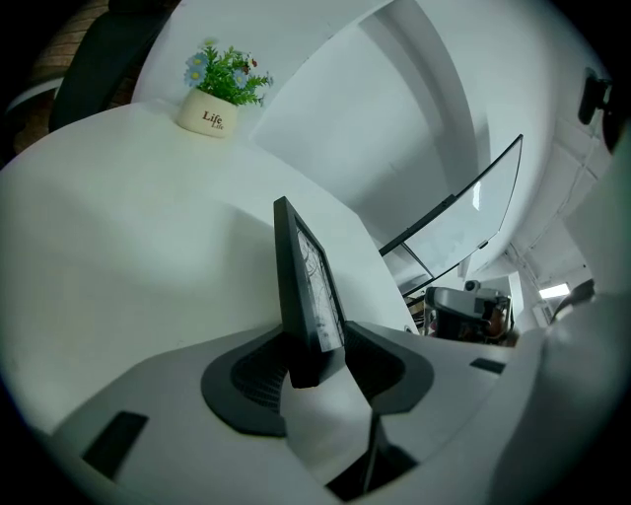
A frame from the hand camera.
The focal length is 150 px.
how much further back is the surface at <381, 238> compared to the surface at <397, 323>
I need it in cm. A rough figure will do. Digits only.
81
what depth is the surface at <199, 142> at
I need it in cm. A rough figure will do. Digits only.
19
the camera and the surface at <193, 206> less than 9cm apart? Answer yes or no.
no
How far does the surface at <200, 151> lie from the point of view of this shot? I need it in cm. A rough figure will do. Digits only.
18
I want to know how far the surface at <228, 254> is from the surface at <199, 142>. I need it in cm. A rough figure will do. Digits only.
24
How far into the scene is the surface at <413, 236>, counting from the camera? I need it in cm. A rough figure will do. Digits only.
64
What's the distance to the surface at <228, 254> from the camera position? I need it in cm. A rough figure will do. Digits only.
12
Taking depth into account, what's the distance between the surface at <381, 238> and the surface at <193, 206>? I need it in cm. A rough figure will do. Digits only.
115
